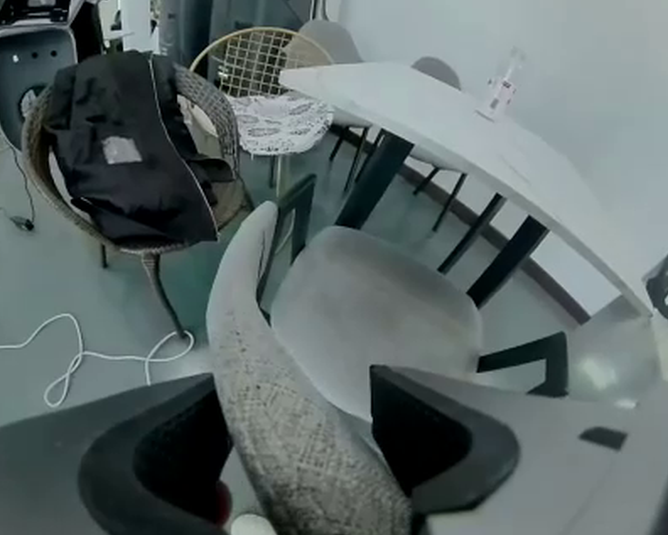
[request] Work out whether the surface at [120, 63] or the surface at [167, 29] is the more distant one.
A. the surface at [167, 29]
B. the surface at [120, 63]
[reply] A
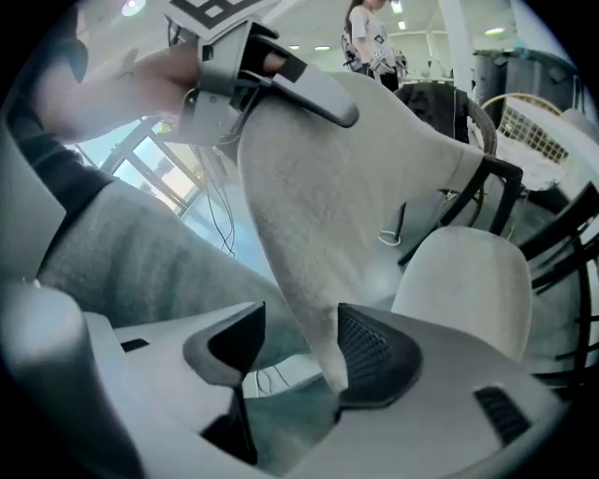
[request] Work out whether the surface at [422, 210] or the surface at [193, 195] is the more distant one.
A. the surface at [193, 195]
B. the surface at [422, 210]
[reply] A
